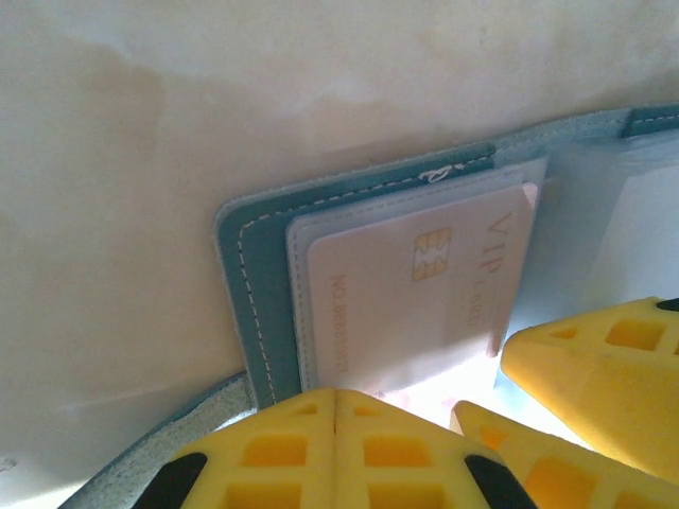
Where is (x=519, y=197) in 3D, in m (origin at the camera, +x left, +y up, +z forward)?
(-0.040, 0.013, 0.090)

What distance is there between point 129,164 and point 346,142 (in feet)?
0.12

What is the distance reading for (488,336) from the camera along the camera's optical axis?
111 mm

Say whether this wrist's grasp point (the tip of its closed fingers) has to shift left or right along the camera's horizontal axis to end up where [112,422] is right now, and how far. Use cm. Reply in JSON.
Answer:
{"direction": "left", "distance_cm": 4.4}

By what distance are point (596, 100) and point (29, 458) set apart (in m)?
0.14

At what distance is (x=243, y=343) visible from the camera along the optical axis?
0.08 metres

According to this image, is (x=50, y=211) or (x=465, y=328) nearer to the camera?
(x=50, y=211)

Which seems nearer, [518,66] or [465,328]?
[518,66]

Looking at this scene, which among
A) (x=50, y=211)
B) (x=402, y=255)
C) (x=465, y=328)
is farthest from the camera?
(x=465, y=328)

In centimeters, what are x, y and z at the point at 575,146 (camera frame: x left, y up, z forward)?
(-5.6, 2.5, 9.5)

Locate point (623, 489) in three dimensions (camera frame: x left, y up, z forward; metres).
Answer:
(-0.047, -0.037, 0.066)

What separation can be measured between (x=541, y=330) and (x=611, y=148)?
0.148 feet

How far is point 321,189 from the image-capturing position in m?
0.07

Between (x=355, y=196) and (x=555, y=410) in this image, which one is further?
(x=555, y=410)

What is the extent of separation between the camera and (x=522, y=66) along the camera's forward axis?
0.274 feet

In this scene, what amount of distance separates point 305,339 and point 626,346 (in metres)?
0.08

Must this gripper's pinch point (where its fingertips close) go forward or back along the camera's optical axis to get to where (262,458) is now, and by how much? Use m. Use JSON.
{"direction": "back", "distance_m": 0.021}

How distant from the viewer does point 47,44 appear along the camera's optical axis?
0.05 metres

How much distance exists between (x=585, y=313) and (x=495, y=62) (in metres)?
0.07

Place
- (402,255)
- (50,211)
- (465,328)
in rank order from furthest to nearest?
(465,328), (402,255), (50,211)

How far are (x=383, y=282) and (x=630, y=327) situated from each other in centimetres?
6.2

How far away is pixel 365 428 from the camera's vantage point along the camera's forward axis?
7.2 cm

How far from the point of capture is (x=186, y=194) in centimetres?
6.7

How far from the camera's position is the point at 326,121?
0.07m

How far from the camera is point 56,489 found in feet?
0.28

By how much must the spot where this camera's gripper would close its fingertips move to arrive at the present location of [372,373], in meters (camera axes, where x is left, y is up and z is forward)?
(-0.009, 0.007, 0.003)

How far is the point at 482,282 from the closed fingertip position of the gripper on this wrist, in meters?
0.04
